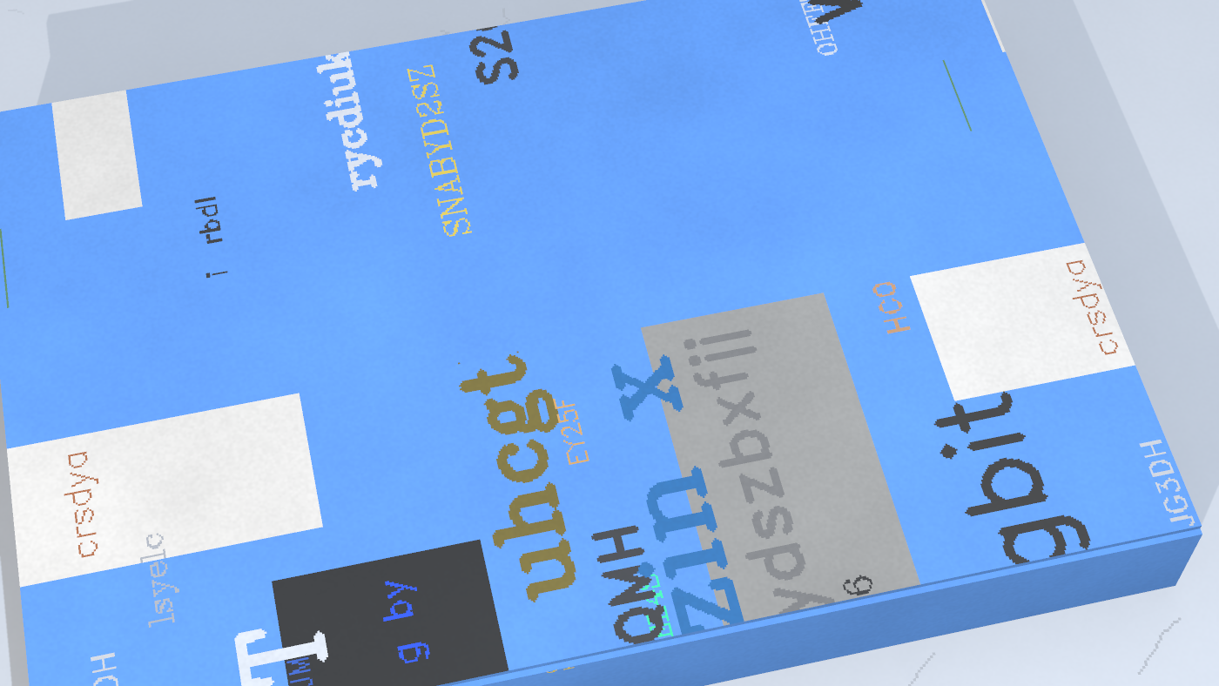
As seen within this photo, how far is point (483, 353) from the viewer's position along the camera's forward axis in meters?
0.351

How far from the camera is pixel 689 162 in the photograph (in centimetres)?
37.1

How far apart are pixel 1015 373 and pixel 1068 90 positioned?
0.078m

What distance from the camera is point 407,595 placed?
329mm

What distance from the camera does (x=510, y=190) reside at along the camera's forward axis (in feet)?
1.208

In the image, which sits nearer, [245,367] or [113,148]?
[245,367]

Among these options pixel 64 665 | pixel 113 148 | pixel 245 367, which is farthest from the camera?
pixel 113 148

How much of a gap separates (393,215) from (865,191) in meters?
0.080

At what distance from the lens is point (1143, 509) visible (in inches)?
13.26

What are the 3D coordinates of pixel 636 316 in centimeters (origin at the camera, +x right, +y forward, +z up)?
(0.4, 35.5, 0.4)

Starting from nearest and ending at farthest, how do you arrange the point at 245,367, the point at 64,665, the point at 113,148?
the point at 64,665 < the point at 245,367 < the point at 113,148

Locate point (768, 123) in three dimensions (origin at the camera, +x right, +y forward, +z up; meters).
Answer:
(0.027, 0.376, 0.038)

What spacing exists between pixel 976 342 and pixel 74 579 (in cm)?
14.7

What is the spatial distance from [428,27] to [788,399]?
0.114 m

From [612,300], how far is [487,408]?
2.9 cm

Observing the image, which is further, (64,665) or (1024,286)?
(1024,286)

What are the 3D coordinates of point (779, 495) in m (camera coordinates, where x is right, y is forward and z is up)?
(0.026, 0.338, -0.024)

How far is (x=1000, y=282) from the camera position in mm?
359

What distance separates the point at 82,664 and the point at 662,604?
8.7 centimetres

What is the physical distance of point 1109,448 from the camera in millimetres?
342

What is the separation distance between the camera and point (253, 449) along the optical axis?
0.342 m

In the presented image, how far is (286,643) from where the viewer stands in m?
0.324
